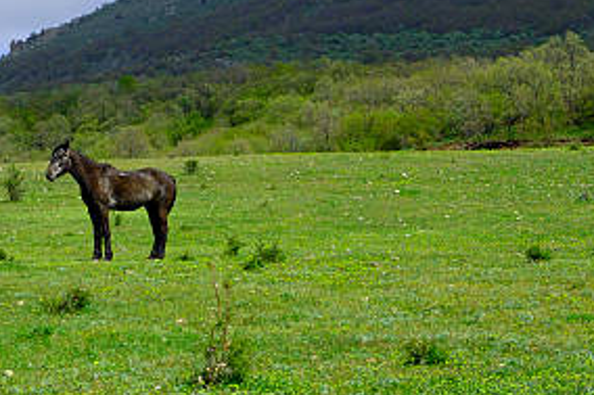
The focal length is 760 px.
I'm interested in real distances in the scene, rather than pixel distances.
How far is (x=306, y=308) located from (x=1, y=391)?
645 centimetres

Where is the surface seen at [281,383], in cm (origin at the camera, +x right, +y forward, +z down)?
(-21, 921, 222)

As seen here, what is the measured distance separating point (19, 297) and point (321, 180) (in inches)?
1050

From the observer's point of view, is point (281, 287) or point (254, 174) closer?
point (281, 287)

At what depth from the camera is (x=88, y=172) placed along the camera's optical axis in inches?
849

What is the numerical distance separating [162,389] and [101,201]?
13350 mm

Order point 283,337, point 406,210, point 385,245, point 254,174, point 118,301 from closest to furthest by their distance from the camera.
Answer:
point 283,337
point 118,301
point 385,245
point 406,210
point 254,174

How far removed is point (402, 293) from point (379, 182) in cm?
2402

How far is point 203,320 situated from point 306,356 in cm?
281

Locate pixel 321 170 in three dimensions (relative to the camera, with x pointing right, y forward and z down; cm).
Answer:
(130, 4386, -157)

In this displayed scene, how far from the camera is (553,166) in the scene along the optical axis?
41021mm

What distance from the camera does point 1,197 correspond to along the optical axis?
38.8m

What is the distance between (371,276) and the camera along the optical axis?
57.7 ft

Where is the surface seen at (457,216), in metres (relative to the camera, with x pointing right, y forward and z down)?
(5.82, 29.02, 0.67)

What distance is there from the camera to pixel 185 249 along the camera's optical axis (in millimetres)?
23364

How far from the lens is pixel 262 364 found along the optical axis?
10.1 metres

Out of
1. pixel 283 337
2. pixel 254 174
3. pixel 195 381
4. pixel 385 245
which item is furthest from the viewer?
pixel 254 174

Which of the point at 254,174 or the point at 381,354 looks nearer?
the point at 381,354

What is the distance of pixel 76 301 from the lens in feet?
44.6

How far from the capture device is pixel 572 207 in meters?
29.4

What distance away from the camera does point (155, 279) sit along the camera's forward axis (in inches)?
681

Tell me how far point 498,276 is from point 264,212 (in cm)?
1586

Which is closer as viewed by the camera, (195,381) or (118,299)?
(195,381)
